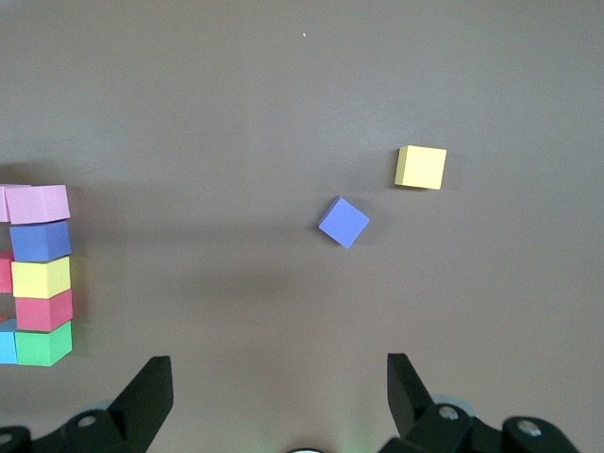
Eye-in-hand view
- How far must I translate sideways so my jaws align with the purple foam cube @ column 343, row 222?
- About 77 mm to the right, I think.
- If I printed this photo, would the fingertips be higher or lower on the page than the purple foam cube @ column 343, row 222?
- The fingertips are lower in the photo.
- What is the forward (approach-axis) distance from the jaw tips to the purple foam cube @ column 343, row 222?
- 426 mm forward.
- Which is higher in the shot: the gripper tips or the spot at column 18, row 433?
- In the shot, the gripper tips appear higher than the spot at column 18, row 433.
